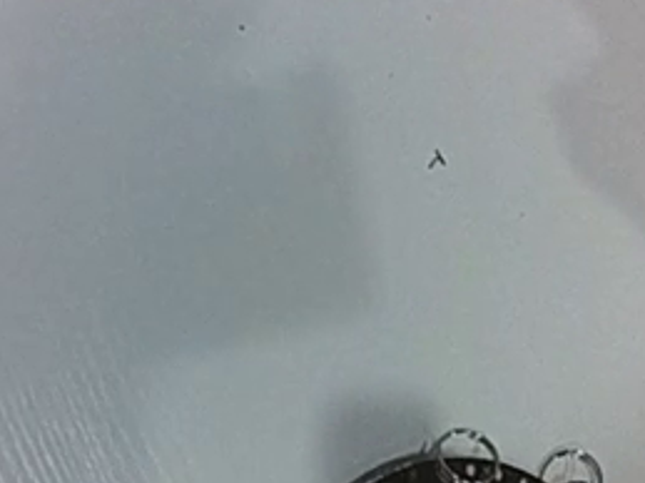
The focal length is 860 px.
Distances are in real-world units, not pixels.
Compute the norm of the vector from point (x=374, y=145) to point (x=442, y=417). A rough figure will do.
Around 0.10 meters.
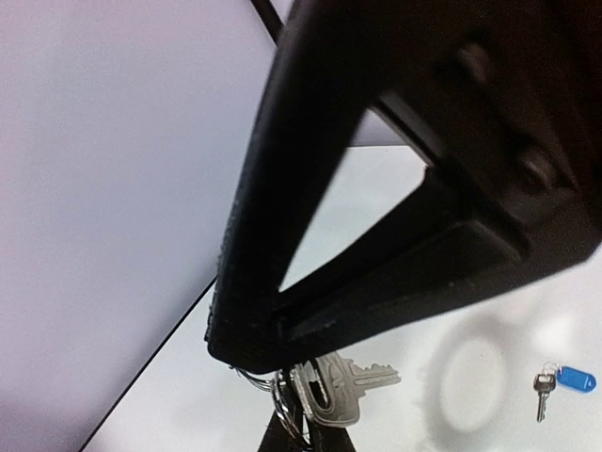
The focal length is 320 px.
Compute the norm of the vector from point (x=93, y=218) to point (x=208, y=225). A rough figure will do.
Around 0.24 meters.
